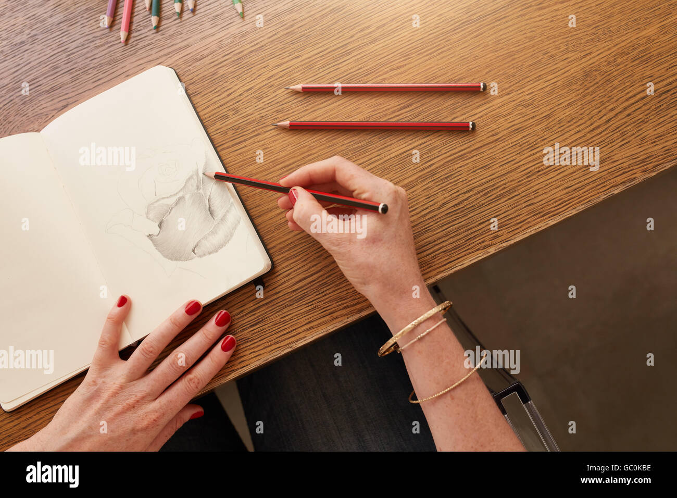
Question: Before I go further, how long is the colored pencil at (x=378, y=125)? In m, please. Answer in JSON.
Answer: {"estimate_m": 0.170}

Question: Before I go further, how long is the thin gold bracelet at (x=449, y=387)? In m, please. Answer in JSON.
Answer: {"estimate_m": 0.069}

Question: What would you say the width of the colored pencil at (x=378, y=125) is? In m, please. Answer in JSON.
Answer: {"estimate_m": 0.006}

